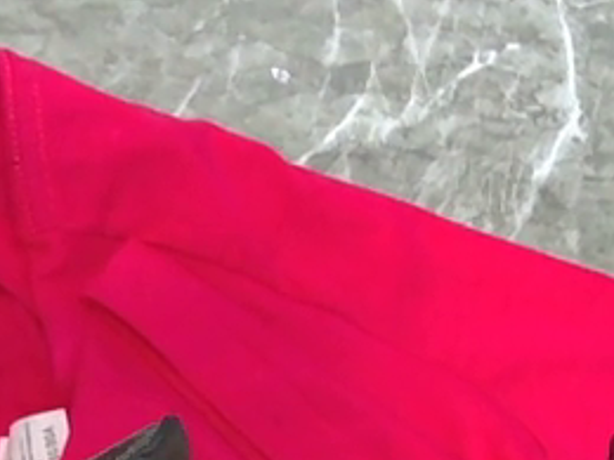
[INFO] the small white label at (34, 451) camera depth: 29.3 centimetres
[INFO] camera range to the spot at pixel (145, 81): 36.0 centimetres
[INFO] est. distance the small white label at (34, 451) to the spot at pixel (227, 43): 17.3 centimetres
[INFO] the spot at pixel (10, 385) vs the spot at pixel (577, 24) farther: The spot at pixel (577, 24)
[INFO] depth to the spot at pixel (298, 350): 34.2 centimetres
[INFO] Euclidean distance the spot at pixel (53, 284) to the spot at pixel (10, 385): 3.6 centimetres
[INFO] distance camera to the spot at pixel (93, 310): 32.1 centimetres
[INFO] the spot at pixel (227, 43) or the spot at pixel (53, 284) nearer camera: The spot at pixel (53, 284)
